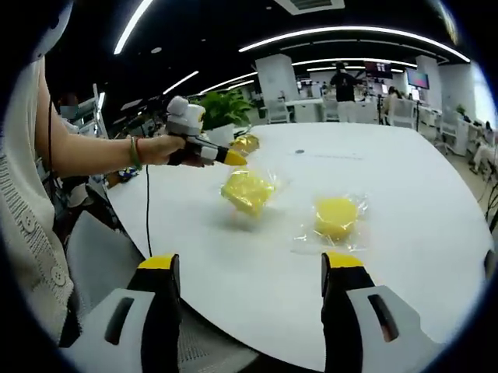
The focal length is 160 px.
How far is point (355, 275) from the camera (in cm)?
6.5
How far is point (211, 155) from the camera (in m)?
0.294
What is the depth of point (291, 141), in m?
0.762
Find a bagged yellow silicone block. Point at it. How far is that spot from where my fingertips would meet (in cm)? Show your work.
Where the fingertips would meet: at (263, 251), depth ≈ 12.8 cm
Bagged yellow silicone block: at (248, 191), depth ≈ 33.7 cm
Forward = object depth - fingertip depth = 33.7 - 12.8 = 20.9 cm
Right of the fingertips ≈ -1.4 cm
Down from the fingertips ≈ -4.0 cm
Distance = √(forward² + right² + down²) = √(20.9² + (-1.4)² + (-4.0)²) = 21.3 cm
